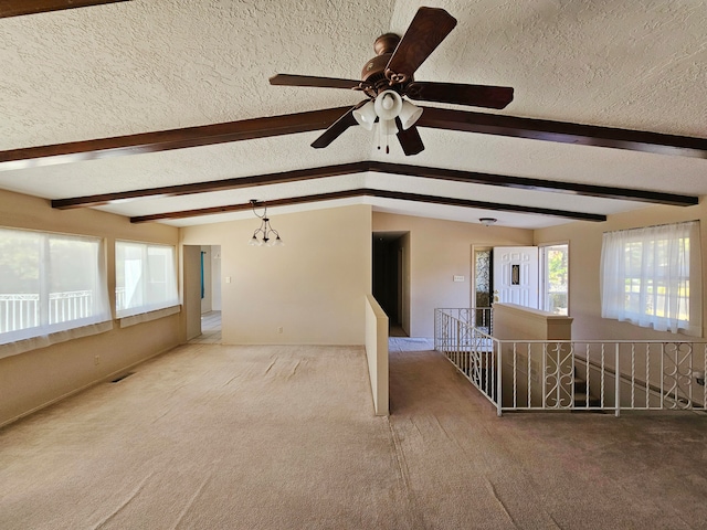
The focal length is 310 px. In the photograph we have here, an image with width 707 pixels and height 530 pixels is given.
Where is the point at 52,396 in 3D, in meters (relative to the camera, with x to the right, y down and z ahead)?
(-3.30, 1.45, 3.45)

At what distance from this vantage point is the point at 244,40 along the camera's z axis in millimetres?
1483

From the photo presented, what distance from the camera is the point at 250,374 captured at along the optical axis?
4.34 metres

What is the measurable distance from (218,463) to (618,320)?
5285 mm

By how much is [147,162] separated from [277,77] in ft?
7.00

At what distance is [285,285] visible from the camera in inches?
234

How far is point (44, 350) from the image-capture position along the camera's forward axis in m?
3.39

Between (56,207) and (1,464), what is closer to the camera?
(1,464)

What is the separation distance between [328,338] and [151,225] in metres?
3.60

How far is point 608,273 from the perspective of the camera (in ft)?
15.0

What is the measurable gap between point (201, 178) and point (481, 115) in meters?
2.83

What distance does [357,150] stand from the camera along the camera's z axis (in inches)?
127

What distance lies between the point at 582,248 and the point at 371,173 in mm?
3902

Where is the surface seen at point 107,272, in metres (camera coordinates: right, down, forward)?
(-3.36, 0.10, 4.30)

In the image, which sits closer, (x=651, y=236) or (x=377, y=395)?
(x=377, y=395)

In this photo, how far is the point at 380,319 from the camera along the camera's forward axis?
130 inches

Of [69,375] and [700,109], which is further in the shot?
[69,375]

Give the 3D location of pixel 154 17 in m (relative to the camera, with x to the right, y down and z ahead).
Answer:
(-0.83, -1.03, 1.31)

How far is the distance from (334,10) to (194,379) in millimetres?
4334

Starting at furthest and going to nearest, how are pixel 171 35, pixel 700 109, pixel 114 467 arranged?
pixel 114 467
pixel 700 109
pixel 171 35

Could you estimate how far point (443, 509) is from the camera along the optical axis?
6.31 ft

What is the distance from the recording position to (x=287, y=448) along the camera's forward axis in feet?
8.43

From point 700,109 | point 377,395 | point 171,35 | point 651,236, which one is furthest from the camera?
point 651,236
